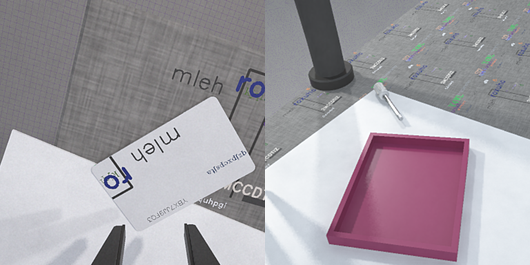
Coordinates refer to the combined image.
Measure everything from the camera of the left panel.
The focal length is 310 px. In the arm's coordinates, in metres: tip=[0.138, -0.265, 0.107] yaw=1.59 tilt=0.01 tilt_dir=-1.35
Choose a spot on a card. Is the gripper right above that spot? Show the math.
Card: pixel (175, 165)
Spot straight below the gripper: (155, 192)
Offset right in the image: about 0.012 m
Offset up in the image: about 0.019 m
Image right, in the arm's axes = (cos(yaw), sin(yaw)) = (cos(1.59), sin(1.59)) = (-0.019, 1.000)
Image up, in the arm's axes = (-sin(yaw), cos(yaw)) = (-1.000, -0.019)
Move = offset right * image right + offset up * image up = 0.012 * (-0.019, 1.000) + 0.019 * (-1.000, -0.019) = (-0.019, 0.012) m
Goal = tip + move = (0.138, -0.265) + (-0.019, 0.012) = (0.119, -0.253) m
Length of the move = sqrt((-0.019)^2 + 0.012^2) = 0.022 m
Lined up (within 0.02 m)? 0.022 >= 0.02, so no
